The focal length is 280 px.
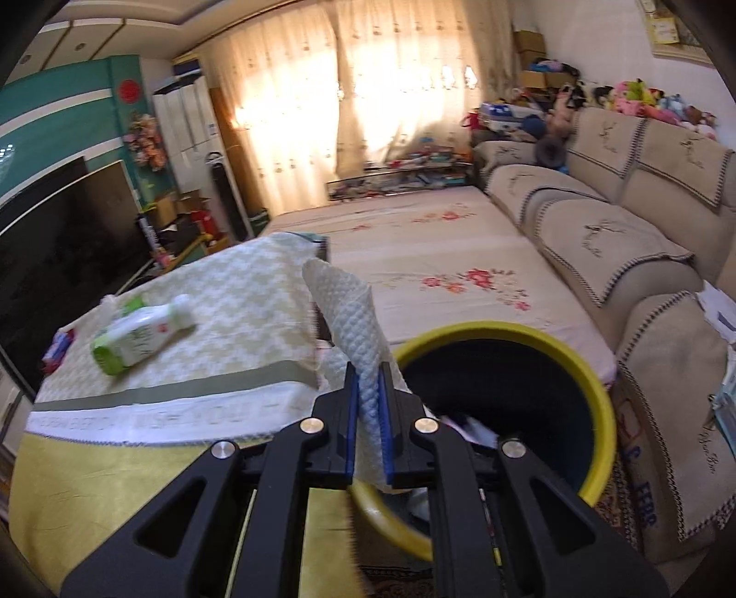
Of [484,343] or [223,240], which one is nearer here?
[484,343]

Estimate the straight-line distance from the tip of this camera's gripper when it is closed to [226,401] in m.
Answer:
0.149

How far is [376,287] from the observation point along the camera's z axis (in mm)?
1223

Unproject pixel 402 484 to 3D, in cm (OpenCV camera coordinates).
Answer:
(1.0, 4.8, 6.2)

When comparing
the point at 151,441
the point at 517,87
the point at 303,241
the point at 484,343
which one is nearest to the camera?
the point at 151,441

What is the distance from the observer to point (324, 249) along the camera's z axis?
45.4cm

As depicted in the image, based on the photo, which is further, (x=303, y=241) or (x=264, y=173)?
(x=264, y=173)

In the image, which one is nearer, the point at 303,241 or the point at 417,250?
the point at 303,241

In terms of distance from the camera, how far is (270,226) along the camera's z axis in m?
2.315

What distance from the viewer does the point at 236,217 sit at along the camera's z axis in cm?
225.0

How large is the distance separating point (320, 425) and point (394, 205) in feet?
6.989

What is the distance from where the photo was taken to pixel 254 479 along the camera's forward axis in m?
0.060

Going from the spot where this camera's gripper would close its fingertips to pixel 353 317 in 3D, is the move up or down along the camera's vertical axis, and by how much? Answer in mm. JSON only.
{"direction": "up", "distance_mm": 30}

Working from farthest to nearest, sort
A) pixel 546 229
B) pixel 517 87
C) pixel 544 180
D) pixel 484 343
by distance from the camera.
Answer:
pixel 517 87 > pixel 544 180 > pixel 546 229 > pixel 484 343

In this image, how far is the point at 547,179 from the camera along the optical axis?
1224mm

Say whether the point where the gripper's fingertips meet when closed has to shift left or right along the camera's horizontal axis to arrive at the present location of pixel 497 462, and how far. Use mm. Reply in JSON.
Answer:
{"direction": "right", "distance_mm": 34}

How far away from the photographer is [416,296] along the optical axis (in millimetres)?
1116

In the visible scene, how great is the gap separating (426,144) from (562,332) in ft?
7.276

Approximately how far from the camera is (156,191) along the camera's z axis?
186.6cm

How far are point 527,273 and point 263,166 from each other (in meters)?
2.554

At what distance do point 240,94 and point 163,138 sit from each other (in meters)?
0.871

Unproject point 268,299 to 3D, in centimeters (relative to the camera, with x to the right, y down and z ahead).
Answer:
(-10.9, -0.3, 30.7)

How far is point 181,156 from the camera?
1.882 metres

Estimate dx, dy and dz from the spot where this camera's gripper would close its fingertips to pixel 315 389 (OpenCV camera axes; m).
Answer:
(-0.042, 0.034, 0.091)

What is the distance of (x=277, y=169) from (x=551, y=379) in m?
2.882

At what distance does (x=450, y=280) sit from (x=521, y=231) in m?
0.619

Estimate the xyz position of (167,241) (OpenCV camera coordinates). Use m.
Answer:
(-1.459, -0.445, 1.682)
